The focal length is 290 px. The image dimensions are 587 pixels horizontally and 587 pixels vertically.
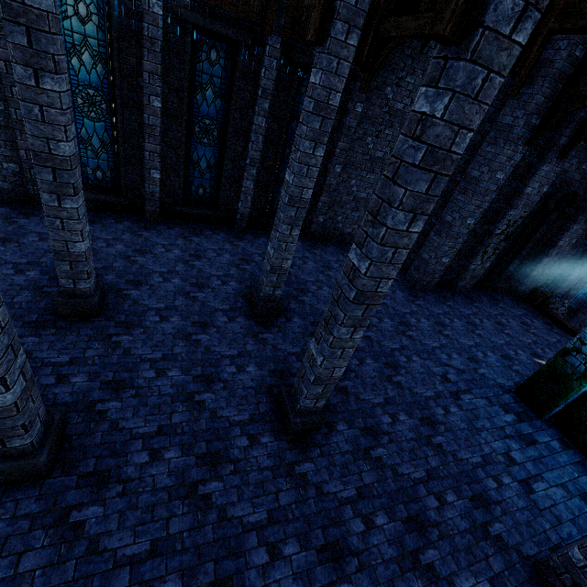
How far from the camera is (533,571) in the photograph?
451 cm

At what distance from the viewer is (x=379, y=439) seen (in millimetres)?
5613

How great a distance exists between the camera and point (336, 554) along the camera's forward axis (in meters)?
4.02

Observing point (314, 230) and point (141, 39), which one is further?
point (314, 230)

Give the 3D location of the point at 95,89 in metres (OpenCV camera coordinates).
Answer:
(-5.31, -5.48, 7.89)

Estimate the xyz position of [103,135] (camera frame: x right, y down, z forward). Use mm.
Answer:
(-5537, -4603, 8539)

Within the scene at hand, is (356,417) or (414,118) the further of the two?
(356,417)

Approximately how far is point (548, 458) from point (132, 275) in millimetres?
10514

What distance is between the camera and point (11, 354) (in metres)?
2.92

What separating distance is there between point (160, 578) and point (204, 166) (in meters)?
10.0

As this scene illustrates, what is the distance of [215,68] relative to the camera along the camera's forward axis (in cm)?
831

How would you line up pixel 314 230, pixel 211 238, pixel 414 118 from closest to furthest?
pixel 414 118
pixel 211 238
pixel 314 230

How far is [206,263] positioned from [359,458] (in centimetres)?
644

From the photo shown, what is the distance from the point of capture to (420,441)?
5.83m

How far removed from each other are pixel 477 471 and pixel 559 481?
2.00m

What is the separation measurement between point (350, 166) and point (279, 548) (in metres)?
10.9

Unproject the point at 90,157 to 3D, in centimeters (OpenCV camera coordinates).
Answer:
(-607, -407, 877)

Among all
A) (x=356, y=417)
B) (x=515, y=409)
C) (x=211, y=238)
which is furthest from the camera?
(x=211, y=238)

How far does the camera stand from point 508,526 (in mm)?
4969

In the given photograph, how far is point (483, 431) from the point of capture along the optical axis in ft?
21.3

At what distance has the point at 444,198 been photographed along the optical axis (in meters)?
10.4

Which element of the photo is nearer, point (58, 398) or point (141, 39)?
point (58, 398)

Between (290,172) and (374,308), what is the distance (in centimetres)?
334
